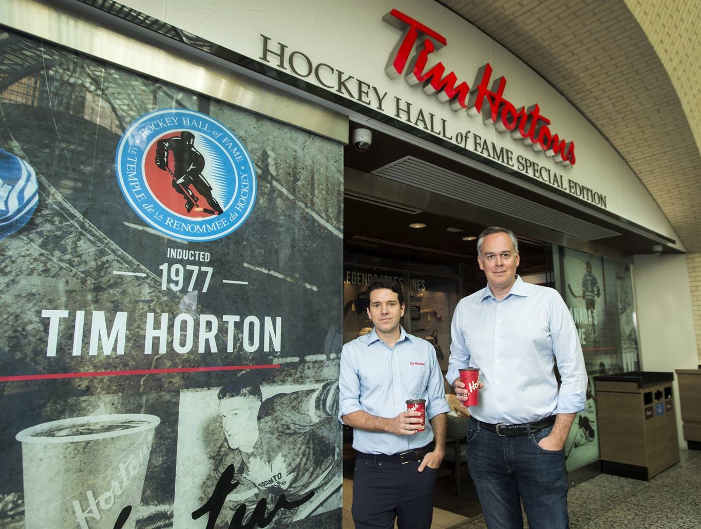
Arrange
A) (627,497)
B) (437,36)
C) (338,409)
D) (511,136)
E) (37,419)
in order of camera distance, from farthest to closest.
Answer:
1. (627,497)
2. (511,136)
3. (437,36)
4. (338,409)
5. (37,419)

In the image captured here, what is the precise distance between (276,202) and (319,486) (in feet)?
4.90

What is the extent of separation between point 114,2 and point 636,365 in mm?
8047

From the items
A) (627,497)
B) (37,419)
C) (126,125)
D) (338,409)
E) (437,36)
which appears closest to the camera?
(37,419)

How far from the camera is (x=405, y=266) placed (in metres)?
7.59

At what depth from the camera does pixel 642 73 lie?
4.32 meters

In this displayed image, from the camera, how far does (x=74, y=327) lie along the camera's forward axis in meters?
1.71

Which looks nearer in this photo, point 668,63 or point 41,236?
point 41,236

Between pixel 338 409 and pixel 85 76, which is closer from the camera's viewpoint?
pixel 85 76

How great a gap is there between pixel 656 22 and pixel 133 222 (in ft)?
15.4

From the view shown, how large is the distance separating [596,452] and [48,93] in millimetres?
6519

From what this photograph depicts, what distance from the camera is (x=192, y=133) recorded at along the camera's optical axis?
212 cm

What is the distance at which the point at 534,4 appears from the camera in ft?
12.2

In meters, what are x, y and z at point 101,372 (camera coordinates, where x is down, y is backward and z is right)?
(0.42, -1.74, -0.96)

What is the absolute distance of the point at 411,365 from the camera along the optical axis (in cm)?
226

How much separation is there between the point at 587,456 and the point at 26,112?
20.7 feet

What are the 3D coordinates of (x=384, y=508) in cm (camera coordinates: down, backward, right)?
(113, -208, 16)

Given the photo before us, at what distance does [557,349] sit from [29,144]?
2368mm

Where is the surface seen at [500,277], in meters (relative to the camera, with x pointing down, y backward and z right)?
(0.06, -2.17, 0.72)

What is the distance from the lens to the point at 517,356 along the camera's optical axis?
211cm

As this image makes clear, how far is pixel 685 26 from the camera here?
14.7 feet

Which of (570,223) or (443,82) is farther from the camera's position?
(570,223)

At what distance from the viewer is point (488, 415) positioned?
2.13m
